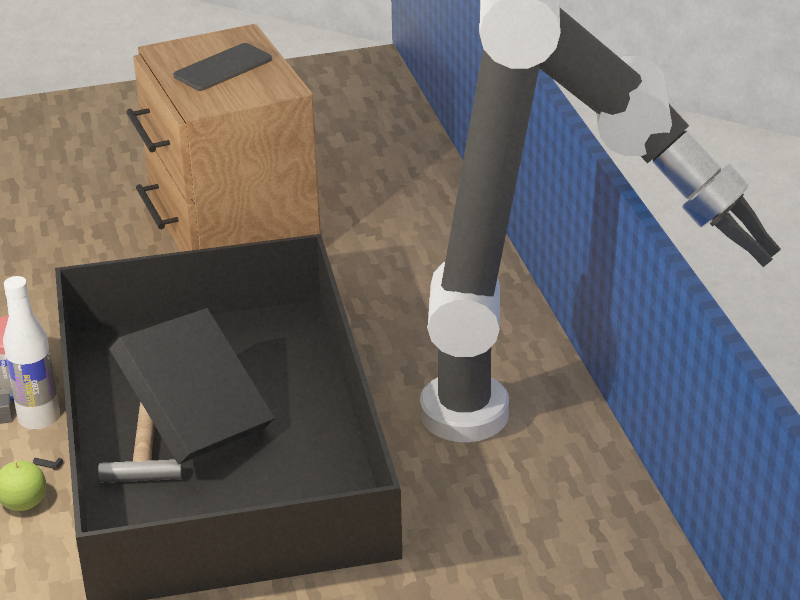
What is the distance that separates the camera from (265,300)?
2.674 metres

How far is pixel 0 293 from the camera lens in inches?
107.64

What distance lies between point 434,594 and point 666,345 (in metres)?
0.429

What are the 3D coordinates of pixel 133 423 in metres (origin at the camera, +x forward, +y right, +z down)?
(2.454, -0.377, 0.175)

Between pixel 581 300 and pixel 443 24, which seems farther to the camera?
pixel 443 24

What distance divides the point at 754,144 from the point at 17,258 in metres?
2.384

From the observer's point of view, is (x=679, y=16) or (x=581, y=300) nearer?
(x=581, y=300)

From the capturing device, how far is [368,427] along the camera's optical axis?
7.629 feet

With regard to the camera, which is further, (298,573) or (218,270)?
(218,270)

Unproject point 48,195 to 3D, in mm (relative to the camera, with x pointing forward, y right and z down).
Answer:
(2975, -603, -179)

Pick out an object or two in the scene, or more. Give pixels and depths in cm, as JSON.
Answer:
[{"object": "phone", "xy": [222, 66], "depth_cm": 271.3}, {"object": "bottle", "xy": [28, 360], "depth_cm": 238.5}]

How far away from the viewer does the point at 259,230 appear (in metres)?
2.740

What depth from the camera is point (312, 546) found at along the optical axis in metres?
2.176

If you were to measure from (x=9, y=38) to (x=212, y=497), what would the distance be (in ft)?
10.496

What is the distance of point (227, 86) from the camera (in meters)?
2.676

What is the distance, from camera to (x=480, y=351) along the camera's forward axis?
7.630ft

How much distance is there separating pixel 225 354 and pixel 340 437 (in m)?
0.198

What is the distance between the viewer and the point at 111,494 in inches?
91.74
